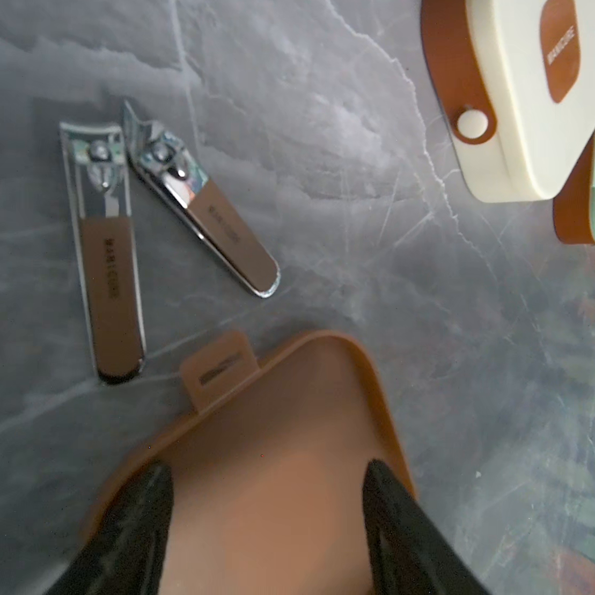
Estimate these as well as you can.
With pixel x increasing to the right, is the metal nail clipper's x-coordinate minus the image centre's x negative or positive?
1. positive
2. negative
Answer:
2.
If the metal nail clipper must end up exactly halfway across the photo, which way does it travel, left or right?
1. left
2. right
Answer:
2.
